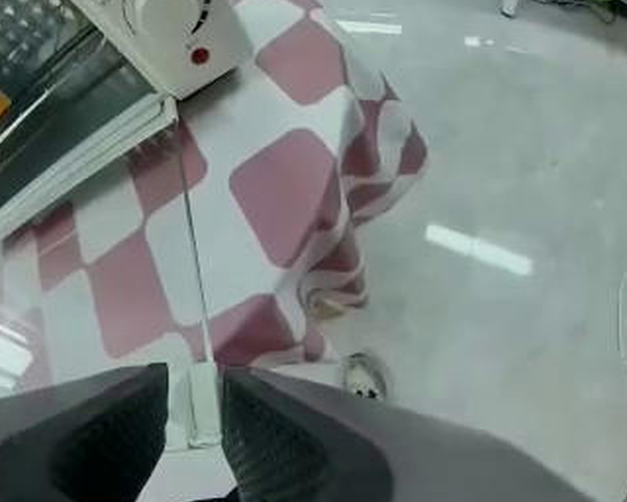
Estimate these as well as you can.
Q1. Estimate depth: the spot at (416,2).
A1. 111.7cm.

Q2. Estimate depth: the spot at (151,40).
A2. 13.6cm.

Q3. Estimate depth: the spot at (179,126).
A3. 21.4cm.

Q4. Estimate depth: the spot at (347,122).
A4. 20.4cm.

